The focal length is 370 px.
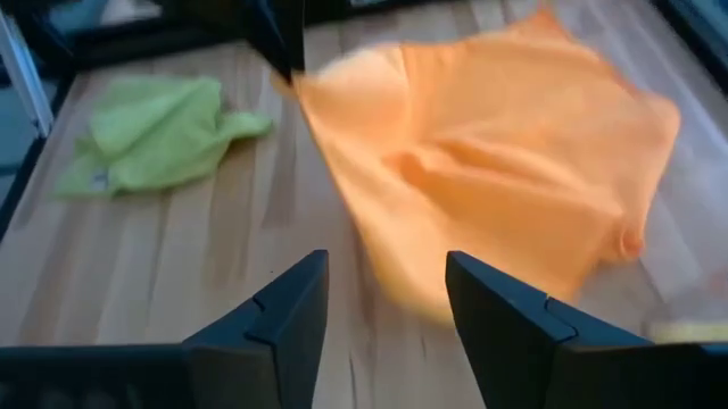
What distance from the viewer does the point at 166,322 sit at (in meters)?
0.310

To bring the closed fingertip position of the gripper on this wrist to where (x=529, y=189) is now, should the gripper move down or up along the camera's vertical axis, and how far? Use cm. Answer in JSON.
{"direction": "up", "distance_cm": 2.9}

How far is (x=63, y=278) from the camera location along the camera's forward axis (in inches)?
13.67

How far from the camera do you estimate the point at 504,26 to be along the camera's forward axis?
424mm

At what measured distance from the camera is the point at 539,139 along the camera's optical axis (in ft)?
1.079

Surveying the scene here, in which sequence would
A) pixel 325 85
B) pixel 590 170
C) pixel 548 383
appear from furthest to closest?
pixel 590 170 → pixel 325 85 → pixel 548 383

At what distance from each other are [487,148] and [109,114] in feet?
1.309

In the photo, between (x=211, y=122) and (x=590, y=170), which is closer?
(x=590, y=170)

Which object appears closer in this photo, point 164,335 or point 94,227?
point 164,335

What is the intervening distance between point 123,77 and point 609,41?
588 millimetres

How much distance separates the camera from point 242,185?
36.8 cm

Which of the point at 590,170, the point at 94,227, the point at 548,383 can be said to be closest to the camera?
the point at 548,383

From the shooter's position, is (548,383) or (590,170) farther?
(590,170)

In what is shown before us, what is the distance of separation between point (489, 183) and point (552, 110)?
0.113m

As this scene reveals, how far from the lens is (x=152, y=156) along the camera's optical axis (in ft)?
1.232

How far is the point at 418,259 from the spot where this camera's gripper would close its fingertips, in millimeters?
148

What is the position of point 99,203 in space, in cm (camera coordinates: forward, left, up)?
(38.5, 27.6, -0.2)

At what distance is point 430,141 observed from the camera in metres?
0.341

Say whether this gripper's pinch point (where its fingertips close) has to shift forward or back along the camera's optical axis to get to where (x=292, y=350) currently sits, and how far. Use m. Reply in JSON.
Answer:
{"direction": "back", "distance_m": 0.044}

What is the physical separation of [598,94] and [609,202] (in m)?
0.136

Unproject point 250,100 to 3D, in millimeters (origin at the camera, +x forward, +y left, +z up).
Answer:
(426, 128, 118)

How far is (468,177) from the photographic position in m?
0.304

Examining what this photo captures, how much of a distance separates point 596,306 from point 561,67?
236 mm

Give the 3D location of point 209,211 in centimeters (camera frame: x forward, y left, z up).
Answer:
(35.8, 14.8, -0.9)

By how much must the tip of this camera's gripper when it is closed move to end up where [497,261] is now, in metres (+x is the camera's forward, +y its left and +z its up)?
(0.176, -0.095, -0.027)

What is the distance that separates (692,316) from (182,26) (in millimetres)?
620

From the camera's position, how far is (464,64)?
383 mm
